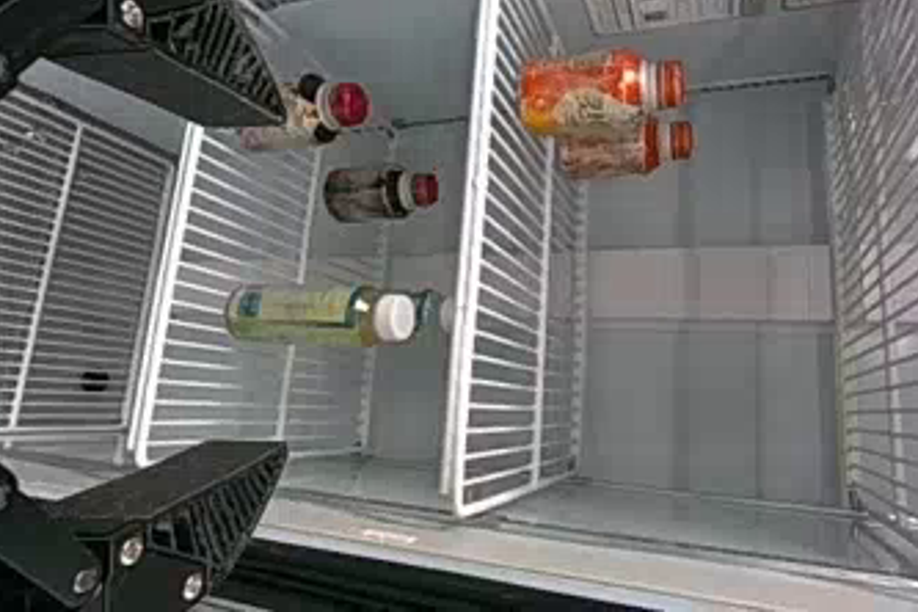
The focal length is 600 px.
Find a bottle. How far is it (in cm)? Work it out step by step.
Location: (351, 315)
Opposite edges: (320, 342), (321, 293)
Apparent size = sqrt((321 - 320)**2 + (342 - 293)**2) = 49 px
True size ~ 4.5 cm
Distance = focal length * true size / apparent size = 600 * 4.5 / 49 = 55.1 cm
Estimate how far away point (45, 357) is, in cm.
85.9
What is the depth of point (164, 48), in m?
0.130
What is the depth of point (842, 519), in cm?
55.1
